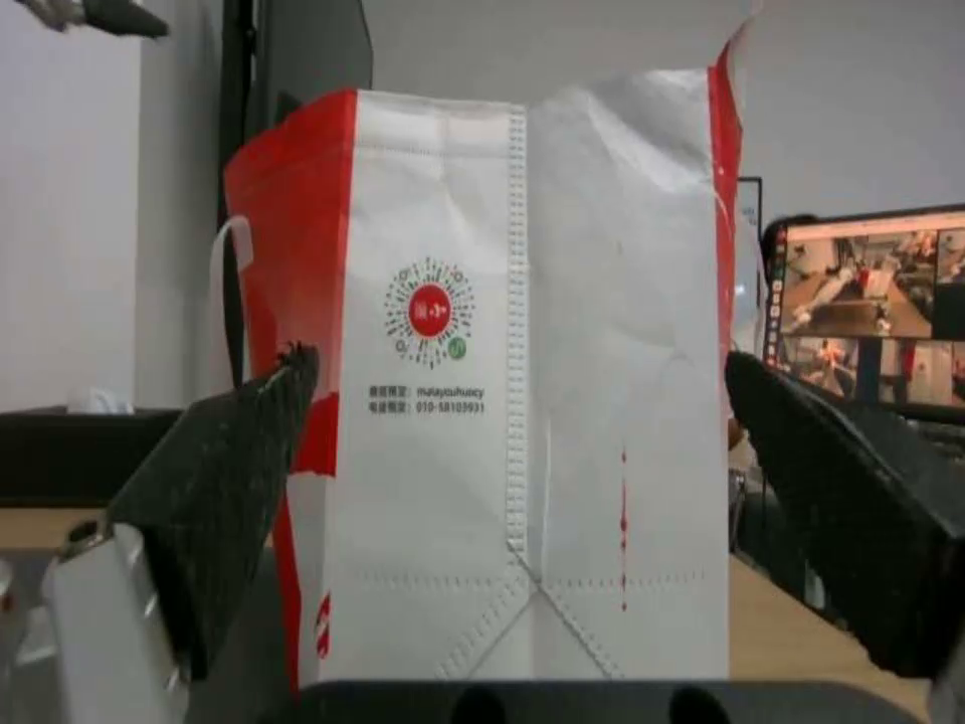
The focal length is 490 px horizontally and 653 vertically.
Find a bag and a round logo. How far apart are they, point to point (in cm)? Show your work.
Bag: at (504, 275), depth: about 25.8 cm
Round logo: at (430, 308), depth: about 25.2 cm
Gap in the image plane: about 4.1 cm
Depth gap = 25.8 - 25.2 = 0.6 cm
Distance = sqrt(gap in the image plane^2 + depth gap^2) = sqrt(4.1^2 + 0.6^2) = 4.1 cm
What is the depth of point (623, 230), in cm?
25.3
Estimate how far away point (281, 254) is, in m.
0.288
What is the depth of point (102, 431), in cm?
67.8
